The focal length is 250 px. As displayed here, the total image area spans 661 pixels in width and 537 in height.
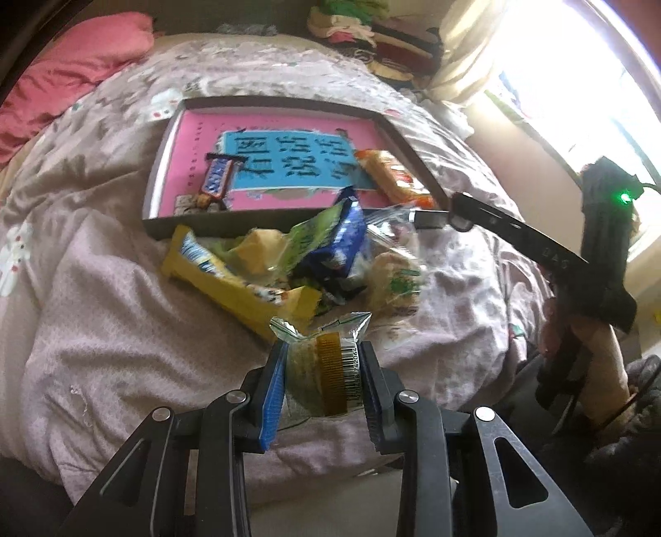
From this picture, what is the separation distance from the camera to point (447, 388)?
191mm

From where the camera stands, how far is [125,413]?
104 millimetres

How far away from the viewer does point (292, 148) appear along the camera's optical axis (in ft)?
0.875

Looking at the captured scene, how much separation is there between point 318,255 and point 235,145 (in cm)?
19.2

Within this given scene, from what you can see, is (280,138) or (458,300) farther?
(280,138)

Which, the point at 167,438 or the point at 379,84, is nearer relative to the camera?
the point at 167,438

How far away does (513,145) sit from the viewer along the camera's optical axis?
1.156 m

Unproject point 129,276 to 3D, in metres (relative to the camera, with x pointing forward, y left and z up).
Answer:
(0.131, 0.128, 0.004)

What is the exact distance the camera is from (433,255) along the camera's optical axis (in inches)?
9.98

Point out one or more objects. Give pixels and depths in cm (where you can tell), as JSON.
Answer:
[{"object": "long yellow bar", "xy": [231, 289], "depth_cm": 13.7}, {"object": "clear-wrapped yellow cake", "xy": [326, 372]}, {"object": "blue packet", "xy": [339, 244], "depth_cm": 16.3}, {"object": "clear rice-cake packet", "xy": [397, 281]}]

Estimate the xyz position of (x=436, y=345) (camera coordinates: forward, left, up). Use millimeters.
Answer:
(197, -93, -53)

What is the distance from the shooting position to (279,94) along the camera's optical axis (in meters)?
0.365

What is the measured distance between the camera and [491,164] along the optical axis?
1332 mm

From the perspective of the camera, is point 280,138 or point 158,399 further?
point 280,138

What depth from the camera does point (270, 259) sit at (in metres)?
0.157

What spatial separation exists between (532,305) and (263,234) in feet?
1.186

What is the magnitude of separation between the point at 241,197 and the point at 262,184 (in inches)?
1.05

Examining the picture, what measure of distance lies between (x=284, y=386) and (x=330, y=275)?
84mm
